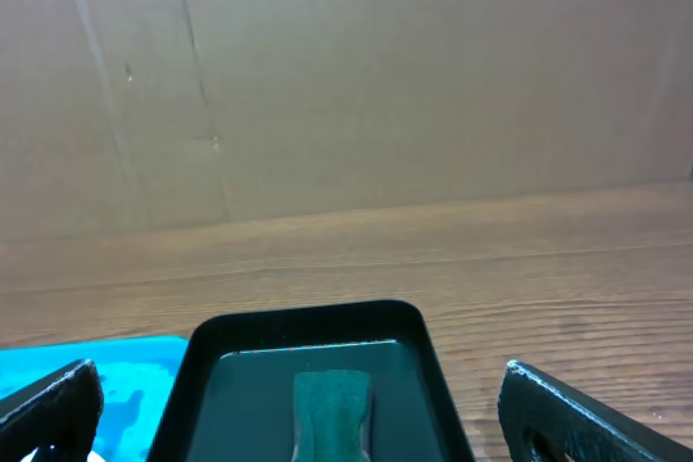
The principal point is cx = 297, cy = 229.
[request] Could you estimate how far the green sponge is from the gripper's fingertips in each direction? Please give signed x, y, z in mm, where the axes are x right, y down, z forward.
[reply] [23, 77, 189]
